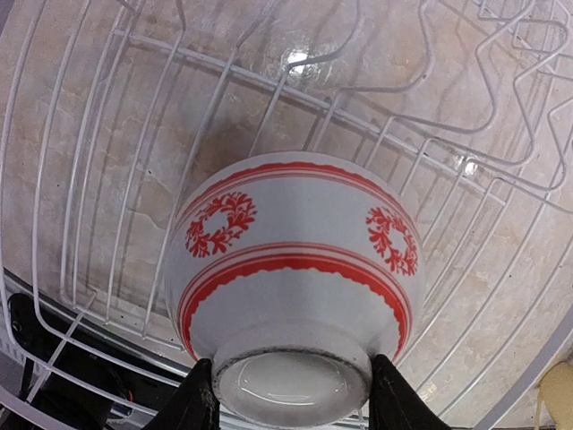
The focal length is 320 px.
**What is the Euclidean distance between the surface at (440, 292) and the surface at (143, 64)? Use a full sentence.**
The direct distance between the surface at (440, 292) and the surface at (143, 64) works out to 274 millimeters.

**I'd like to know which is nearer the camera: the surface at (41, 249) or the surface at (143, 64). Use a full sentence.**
Measured from the camera, the closer of the surface at (41, 249) and the surface at (143, 64) is the surface at (143, 64).

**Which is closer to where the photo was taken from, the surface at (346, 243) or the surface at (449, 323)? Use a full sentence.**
Of the surface at (346, 243) and the surface at (449, 323), the shallower in depth is the surface at (346, 243).

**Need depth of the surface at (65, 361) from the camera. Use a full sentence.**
Measured from the camera, the surface at (65, 361) is 204 millimeters away.

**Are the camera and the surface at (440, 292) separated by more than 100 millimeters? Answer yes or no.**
yes

